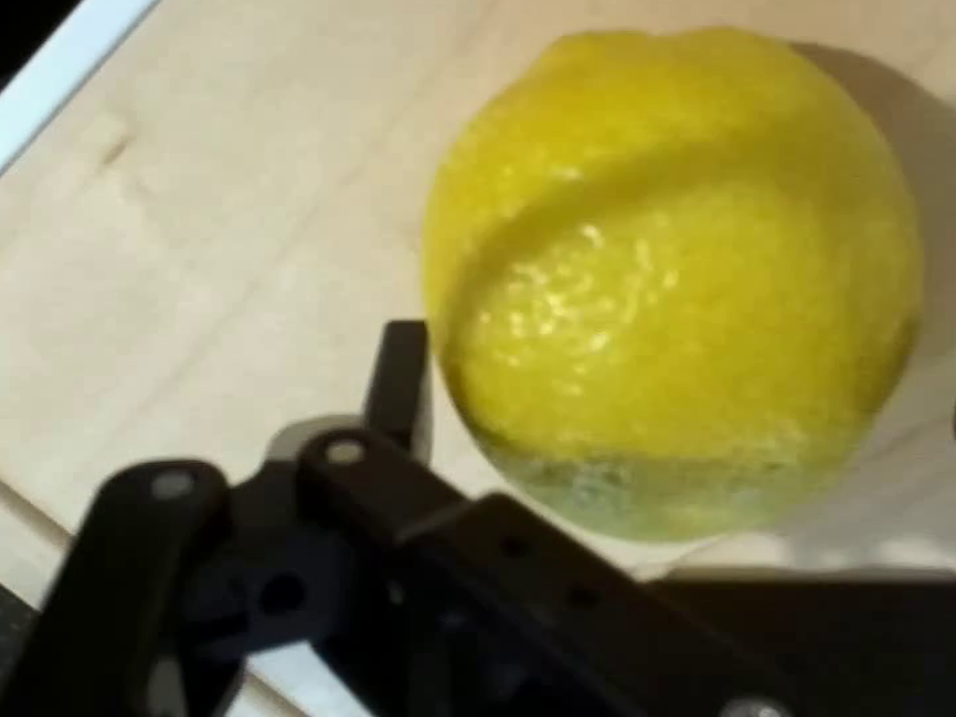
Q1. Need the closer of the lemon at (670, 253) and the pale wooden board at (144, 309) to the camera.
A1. The lemon.

